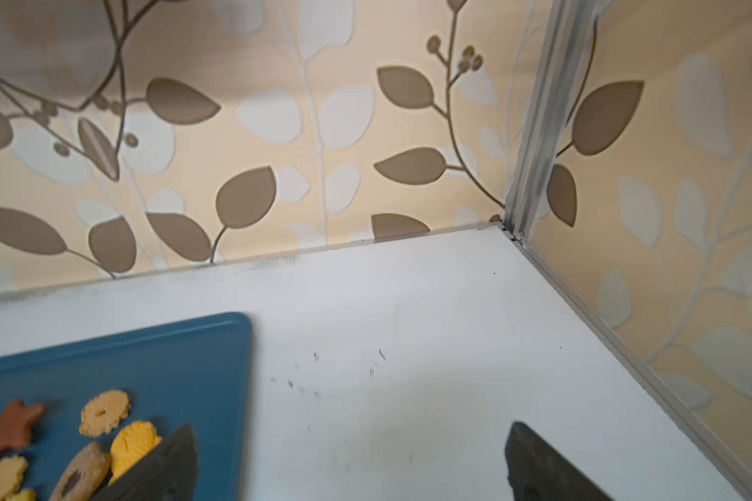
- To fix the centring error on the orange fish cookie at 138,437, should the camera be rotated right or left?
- left
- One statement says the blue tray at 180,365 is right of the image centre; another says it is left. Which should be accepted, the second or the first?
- the second
